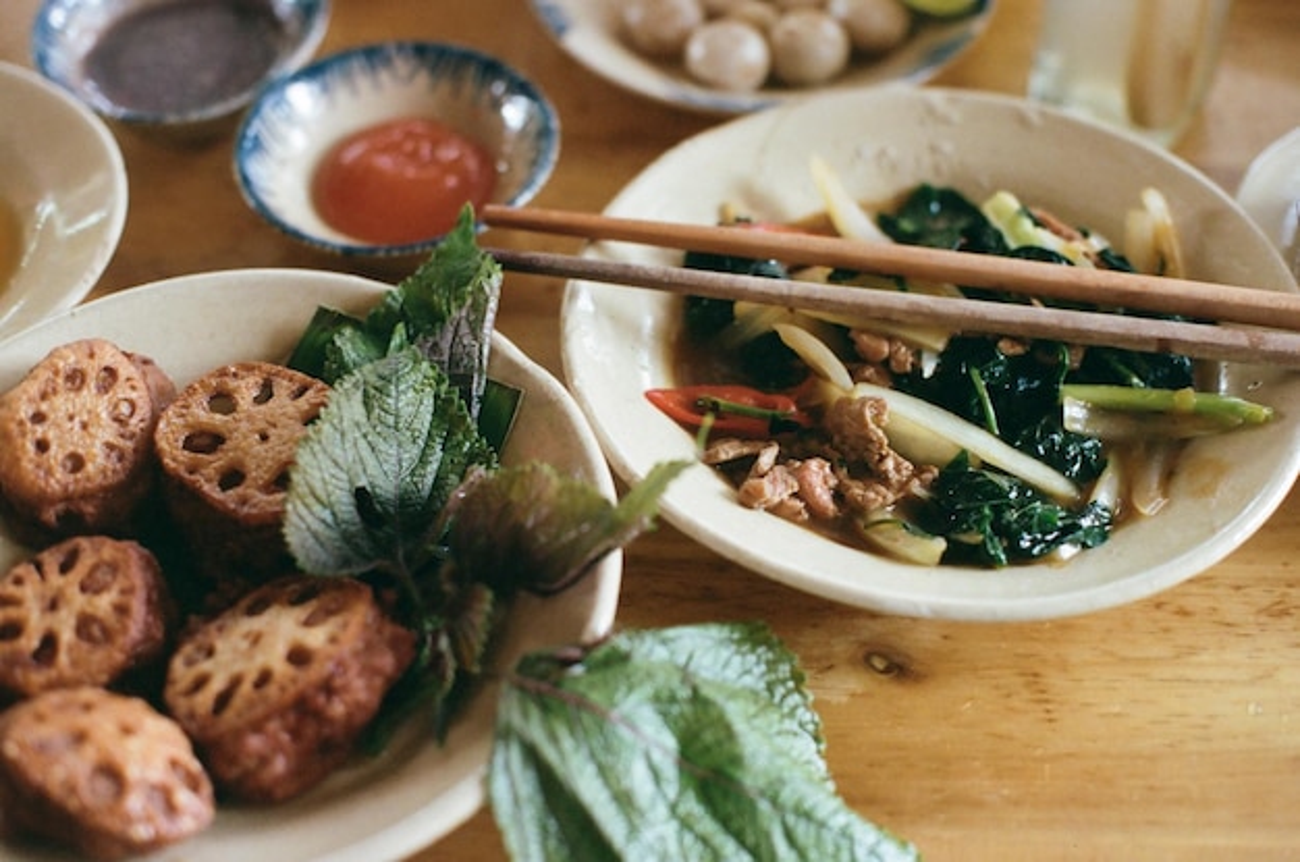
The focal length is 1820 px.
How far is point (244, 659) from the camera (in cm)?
38.6
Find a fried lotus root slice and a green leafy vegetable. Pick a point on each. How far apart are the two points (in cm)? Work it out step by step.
Fried lotus root slice: pixel (285, 682), depth ≈ 37.7 cm
Green leafy vegetable: pixel (545, 524), depth ≈ 39.4 cm
Offset across the image ≈ 6.2 cm
Depth offset = 39.4 - 37.7 = 1.7 cm
Straight-line distance = √(offset across the image² + depth offset²) = √(6.2² + 1.7²) = 6.4 cm
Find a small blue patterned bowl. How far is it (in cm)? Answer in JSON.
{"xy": [376, 100], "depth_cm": 58.7}
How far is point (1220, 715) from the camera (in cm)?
44.1
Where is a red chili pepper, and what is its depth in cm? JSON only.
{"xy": [729, 410], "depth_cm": 48.7}
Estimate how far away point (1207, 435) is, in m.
0.469
